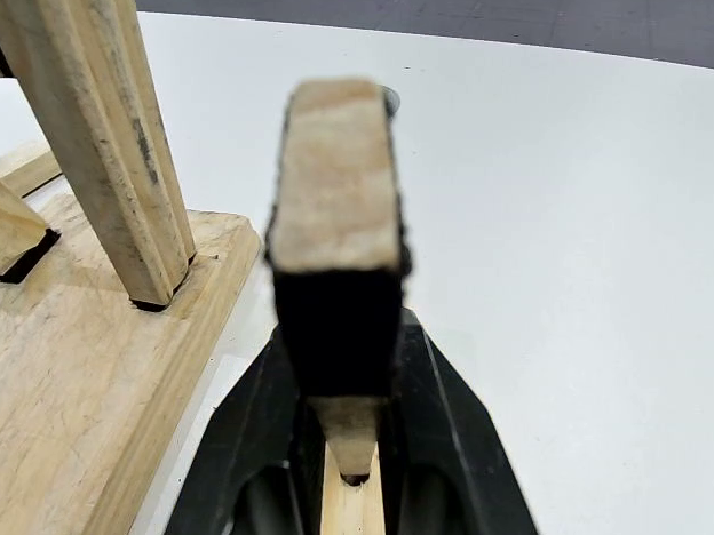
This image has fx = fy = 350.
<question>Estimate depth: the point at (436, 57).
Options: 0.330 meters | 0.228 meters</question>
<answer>0.330 meters</answer>
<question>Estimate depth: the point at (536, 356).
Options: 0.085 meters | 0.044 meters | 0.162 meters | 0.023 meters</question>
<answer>0.162 meters</answer>
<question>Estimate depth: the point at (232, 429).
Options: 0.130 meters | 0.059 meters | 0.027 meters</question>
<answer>0.059 meters</answer>
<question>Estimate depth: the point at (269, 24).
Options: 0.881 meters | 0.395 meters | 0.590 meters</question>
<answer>0.395 meters</answer>
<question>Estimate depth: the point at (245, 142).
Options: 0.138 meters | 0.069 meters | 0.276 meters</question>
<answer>0.276 meters</answer>
